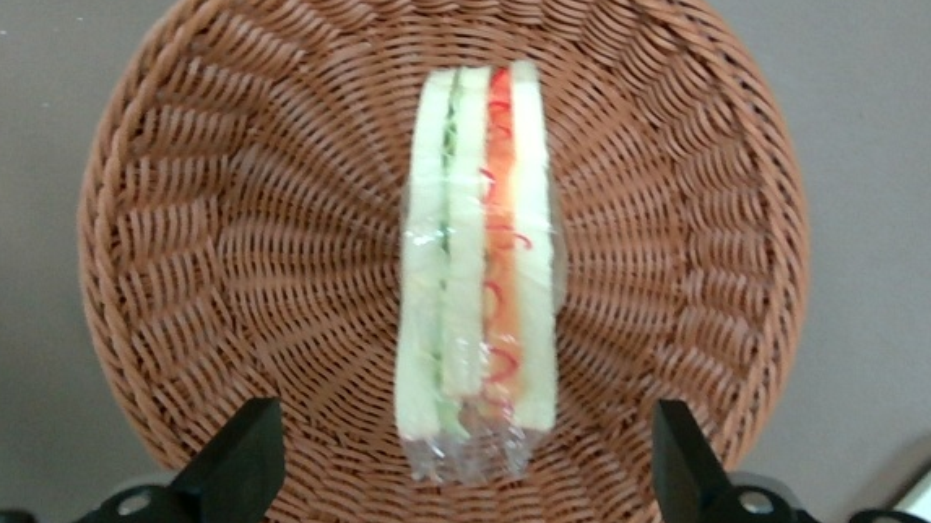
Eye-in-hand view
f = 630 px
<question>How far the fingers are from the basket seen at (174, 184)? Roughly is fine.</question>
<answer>approx. 7 in</answer>
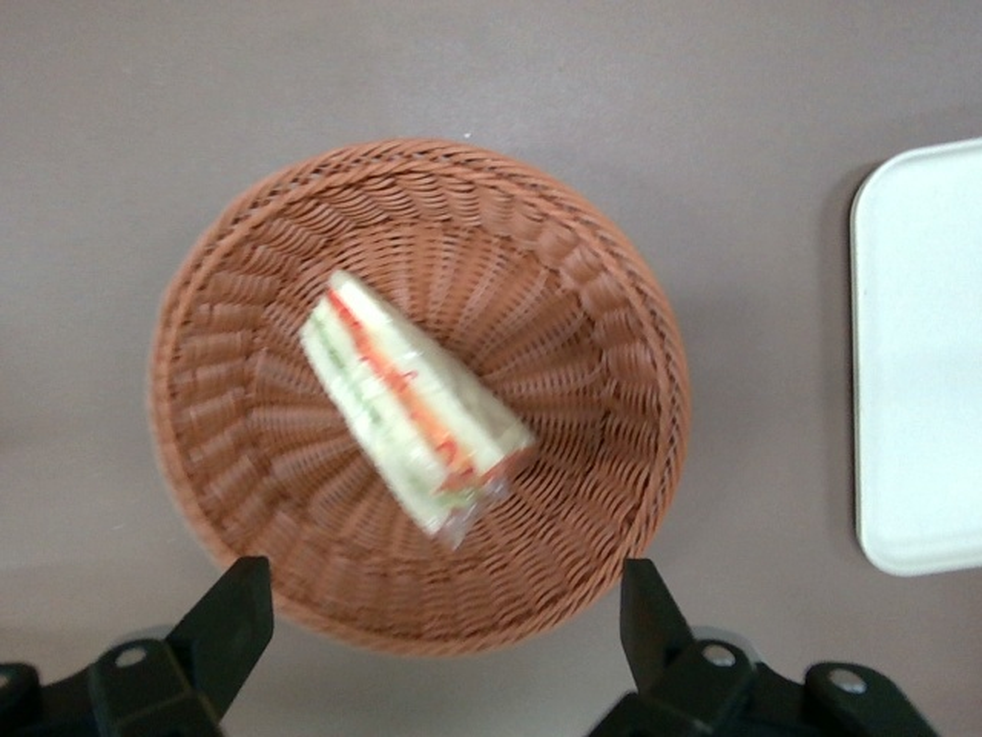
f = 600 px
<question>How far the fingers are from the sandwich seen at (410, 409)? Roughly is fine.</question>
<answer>approx. 5 in</answer>
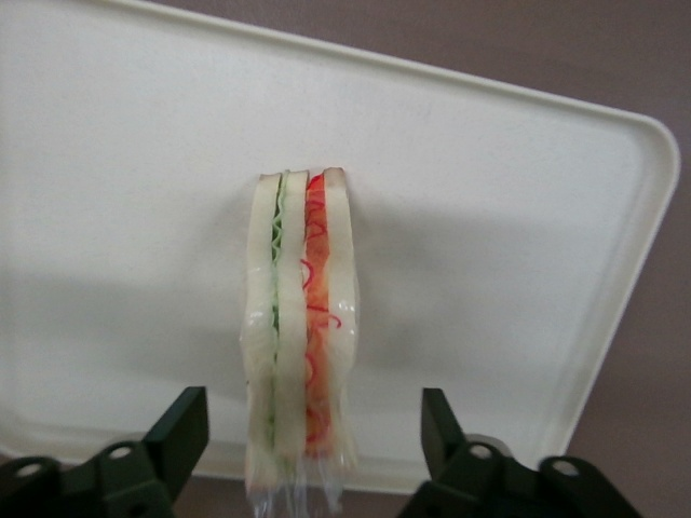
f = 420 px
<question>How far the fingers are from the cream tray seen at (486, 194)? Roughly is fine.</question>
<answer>approx. 6 in</answer>
